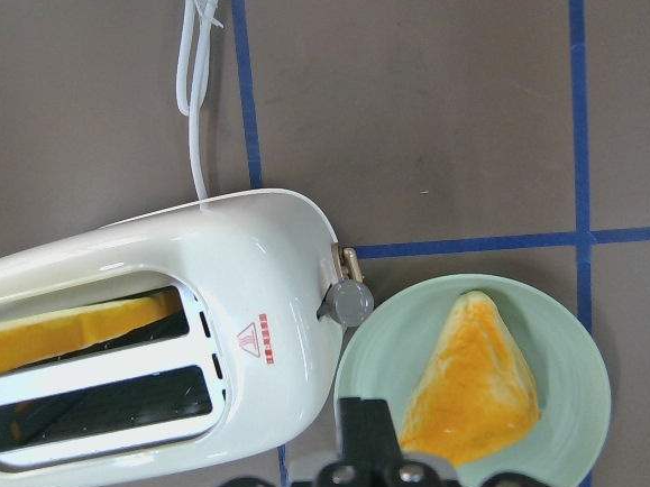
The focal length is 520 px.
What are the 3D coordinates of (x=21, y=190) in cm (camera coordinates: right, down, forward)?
(-24.6, -4.3, 42.2)

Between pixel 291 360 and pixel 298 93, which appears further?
pixel 298 93

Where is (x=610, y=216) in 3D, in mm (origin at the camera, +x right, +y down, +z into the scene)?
(205, -20, 376)

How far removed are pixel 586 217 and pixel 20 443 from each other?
395 mm

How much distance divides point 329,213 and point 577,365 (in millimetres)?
212

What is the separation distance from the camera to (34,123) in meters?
0.41

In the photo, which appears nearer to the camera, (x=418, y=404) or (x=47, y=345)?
(x=47, y=345)

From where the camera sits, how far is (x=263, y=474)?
440mm

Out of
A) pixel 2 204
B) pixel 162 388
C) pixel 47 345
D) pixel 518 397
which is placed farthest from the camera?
pixel 2 204

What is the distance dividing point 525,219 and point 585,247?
0.156 ft

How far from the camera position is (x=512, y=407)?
0.35 m

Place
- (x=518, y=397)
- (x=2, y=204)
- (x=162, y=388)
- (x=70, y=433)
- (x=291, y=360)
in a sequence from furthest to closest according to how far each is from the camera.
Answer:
1. (x=2, y=204)
2. (x=518, y=397)
3. (x=162, y=388)
4. (x=70, y=433)
5. (x=291, y=360)

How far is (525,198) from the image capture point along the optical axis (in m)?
0.38

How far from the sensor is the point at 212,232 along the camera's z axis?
24.4 cm

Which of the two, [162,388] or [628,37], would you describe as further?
[628,37]

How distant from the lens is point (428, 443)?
37.2 centimetres

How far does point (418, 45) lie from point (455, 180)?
0.10m

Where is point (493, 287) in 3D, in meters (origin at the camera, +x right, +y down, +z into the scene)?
(0.122, 0.032, 0.378)

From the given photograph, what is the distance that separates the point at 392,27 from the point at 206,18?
0.13 metres

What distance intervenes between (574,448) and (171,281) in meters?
0.32

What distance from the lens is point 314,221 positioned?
34.7 cm

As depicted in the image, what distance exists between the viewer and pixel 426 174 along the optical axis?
38.6cm

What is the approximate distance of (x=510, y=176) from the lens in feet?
1.25
